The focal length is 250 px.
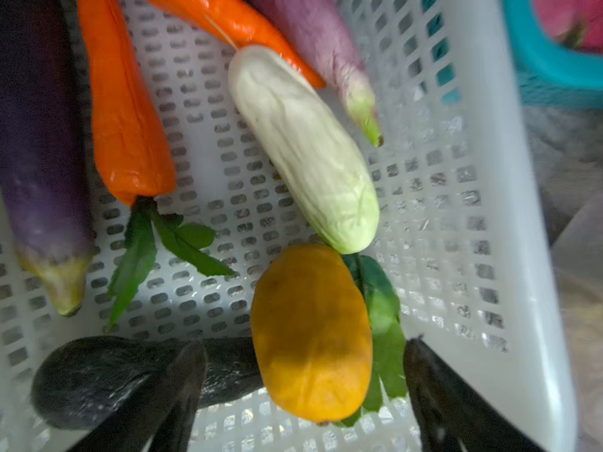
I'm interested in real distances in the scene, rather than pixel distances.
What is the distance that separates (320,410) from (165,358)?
0.086m

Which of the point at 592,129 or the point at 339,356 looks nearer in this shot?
the point at 339,356

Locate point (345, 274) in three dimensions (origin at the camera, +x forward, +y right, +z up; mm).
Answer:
(144, 25, -25)

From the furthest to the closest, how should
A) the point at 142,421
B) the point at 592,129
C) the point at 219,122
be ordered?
the point at 592,129 > the point at 219,122 > the point at 142,421

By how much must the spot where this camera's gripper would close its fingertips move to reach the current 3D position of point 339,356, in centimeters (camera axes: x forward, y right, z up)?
(2.4, 1.7, -1.1)

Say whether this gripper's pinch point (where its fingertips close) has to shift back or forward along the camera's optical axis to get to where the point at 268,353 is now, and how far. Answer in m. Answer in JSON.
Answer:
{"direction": "forward", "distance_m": 0.028}

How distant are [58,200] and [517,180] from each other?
0.687 ft

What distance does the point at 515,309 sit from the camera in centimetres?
10.4

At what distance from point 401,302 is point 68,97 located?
0.723 feet

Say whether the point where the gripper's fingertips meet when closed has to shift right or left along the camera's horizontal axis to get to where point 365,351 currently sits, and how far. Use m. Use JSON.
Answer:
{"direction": "right", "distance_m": 0.031}

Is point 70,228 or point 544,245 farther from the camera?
point 70,228

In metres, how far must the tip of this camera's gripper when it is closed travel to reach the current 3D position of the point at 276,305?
0.039

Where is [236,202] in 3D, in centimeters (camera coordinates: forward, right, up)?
(17.9, -4.6, 1.6)

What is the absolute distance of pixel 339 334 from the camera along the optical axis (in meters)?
0.124

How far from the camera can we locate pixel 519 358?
0.107m

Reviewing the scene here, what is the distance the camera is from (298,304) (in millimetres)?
129

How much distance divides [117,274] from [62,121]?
7.9cm

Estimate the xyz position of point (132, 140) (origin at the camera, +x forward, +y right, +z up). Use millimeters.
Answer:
(138, -92, 44)

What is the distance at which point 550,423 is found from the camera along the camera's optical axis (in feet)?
0.339

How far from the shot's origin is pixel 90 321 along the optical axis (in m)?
0.166

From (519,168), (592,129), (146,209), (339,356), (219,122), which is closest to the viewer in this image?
(519,168)

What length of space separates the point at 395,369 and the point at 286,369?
69mm

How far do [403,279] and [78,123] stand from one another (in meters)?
0.207

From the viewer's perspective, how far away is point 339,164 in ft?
0.455

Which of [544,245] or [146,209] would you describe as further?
[146,209]

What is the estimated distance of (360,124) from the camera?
0.456 feet

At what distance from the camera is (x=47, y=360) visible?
132 mm
